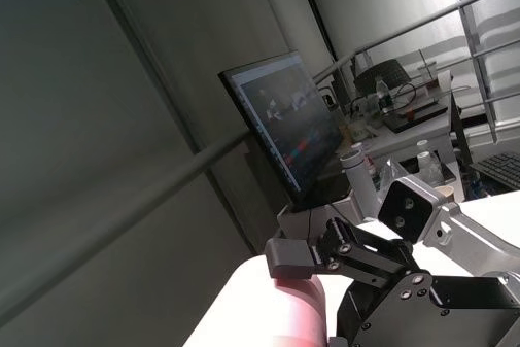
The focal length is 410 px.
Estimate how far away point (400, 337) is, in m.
0.210
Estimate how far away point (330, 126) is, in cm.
147.2
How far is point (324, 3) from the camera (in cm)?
296.6
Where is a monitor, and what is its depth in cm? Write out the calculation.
Location: (275, 94)
Edge pixels: (257, 62), (320, 170)
Span in pixels = √((320 − 257)² + (170 − 62)²) = 125 px
Real span ≈ 35.7 cm
Distance from the camera = focal length × real span ÷ span in pixels = 410 × 35.7 ÷ 125 = 117.1 cm
